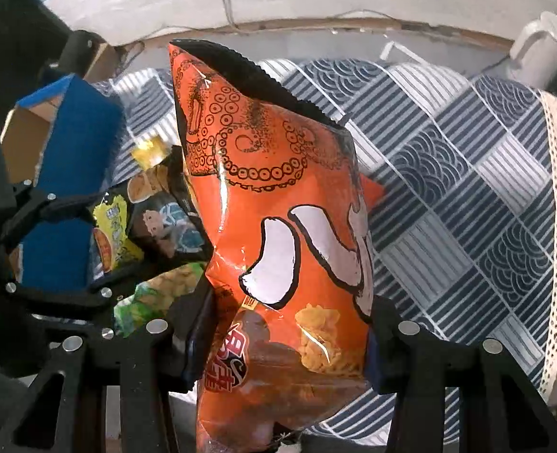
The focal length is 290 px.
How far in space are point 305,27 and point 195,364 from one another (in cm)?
94.7

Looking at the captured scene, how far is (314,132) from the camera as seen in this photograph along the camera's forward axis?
0.089 metres

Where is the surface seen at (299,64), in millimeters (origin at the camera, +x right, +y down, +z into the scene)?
(24, -190, 311)

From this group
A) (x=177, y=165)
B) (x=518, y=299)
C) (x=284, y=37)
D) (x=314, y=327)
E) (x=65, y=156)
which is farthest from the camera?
(x=284, y=37)

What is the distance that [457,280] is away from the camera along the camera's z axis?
0.259 m

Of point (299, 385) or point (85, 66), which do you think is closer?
point (299, 385)

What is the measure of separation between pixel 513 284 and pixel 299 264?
29.1cm

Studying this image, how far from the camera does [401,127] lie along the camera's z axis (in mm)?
289

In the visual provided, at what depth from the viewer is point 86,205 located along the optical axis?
0.633 feet

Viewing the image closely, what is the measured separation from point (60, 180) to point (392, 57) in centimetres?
82.6

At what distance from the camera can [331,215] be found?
0.083 meters

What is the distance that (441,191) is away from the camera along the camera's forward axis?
0.276 metres

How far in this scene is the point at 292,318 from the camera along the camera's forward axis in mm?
77

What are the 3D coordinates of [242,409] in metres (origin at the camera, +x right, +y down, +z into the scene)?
(-0.011, 0.059, 0.081)

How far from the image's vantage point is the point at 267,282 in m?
0.079

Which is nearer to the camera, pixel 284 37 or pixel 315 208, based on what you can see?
pixel 315 208

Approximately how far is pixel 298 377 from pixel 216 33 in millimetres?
1056

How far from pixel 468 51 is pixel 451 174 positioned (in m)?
0.689

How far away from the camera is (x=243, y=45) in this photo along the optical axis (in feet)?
2.647

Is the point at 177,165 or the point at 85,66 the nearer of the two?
the point at 177,165

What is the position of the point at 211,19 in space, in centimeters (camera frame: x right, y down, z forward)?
(-22.7, -67.2, 77.9)

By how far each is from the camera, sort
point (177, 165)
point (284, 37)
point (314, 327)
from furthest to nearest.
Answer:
1. point (284, 37)
2. point (177, 165)
3. point (314, 327)

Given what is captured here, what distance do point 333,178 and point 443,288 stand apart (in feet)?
0.802
